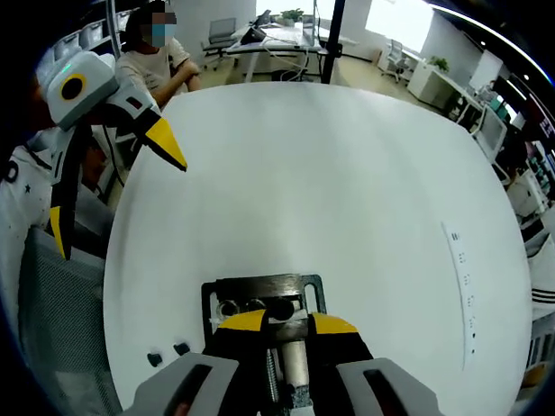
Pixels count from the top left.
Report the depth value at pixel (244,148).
31.4 centimeters.
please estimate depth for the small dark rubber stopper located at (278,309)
13.6 centimeters.
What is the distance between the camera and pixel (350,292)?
20.2 centimeters.
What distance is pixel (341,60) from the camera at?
267.9 centimeters.
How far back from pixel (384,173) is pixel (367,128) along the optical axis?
6.6 centimeters.
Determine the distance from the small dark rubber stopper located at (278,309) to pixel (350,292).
11.2 centimeters.
